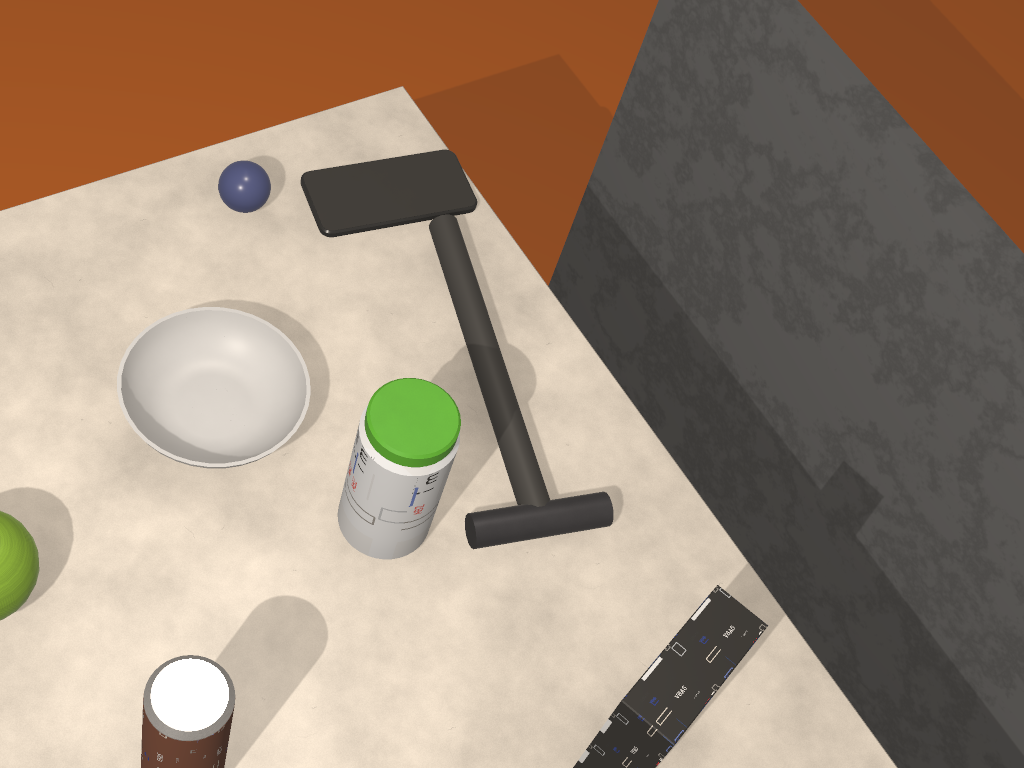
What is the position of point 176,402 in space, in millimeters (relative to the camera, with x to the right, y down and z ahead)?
(-253, 14, 1147)

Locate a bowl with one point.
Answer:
(213, 387)

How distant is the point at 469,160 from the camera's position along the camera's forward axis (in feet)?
7.116

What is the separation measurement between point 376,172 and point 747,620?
554 mm

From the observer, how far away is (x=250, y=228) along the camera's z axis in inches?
49.45

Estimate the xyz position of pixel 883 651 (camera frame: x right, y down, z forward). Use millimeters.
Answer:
(391, 281, 1602)

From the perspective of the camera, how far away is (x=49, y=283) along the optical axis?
3.890 feet

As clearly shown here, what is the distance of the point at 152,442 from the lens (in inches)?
42.91

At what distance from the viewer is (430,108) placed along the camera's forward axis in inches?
86.93

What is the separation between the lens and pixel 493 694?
107.7 centimetres

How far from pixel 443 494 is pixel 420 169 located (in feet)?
1.037

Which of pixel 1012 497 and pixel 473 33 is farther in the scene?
pixel 473 33

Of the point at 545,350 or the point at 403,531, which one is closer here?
the point at 403,531

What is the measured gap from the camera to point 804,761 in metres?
1.100

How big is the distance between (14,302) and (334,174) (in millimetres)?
288

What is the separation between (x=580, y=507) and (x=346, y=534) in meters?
0.177

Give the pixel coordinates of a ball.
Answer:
(244, 186)

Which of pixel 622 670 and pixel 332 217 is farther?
pixel 332 217

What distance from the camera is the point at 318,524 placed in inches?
44.13
